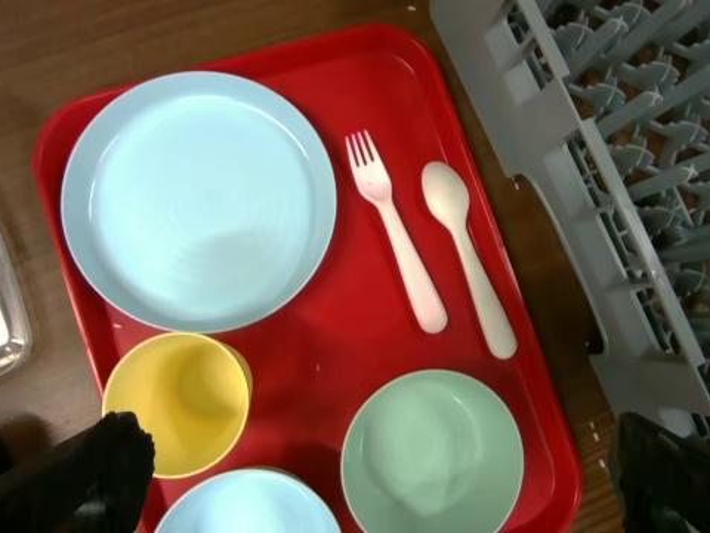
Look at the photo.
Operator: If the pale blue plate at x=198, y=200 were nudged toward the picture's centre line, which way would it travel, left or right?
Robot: right
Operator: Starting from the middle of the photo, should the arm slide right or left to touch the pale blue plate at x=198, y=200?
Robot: left
